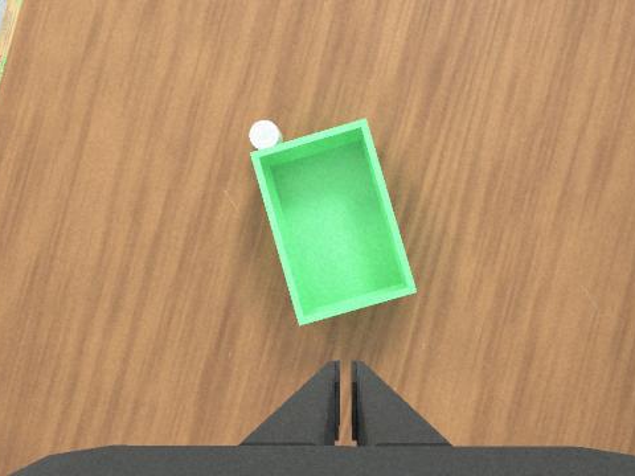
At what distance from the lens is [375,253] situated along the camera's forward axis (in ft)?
0.970

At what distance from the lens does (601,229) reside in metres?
0.286

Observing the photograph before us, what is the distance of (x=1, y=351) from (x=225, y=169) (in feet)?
0.593

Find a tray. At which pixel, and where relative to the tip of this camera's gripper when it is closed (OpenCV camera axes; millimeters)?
(332, 222), offset (0, -59, 134)

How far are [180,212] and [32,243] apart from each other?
0.096m

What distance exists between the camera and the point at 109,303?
12.35 inches

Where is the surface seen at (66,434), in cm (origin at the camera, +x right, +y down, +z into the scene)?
(-15.5, 12.2, 31.4)

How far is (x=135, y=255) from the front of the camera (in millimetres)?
313

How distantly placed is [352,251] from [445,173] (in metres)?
0.074

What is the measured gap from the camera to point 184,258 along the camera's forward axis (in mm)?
310

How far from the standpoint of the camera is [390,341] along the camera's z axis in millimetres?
297

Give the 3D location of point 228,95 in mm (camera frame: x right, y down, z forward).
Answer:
(-55, -89, 310)

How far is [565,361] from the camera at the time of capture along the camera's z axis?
287mm

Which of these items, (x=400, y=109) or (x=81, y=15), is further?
(x=81, y=15)

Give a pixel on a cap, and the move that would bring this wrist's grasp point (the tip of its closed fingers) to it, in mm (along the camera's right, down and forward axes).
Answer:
[265,135], offset (-40, -110, 125)

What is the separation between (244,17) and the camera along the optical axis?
0.310m

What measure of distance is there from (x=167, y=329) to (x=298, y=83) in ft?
0.568
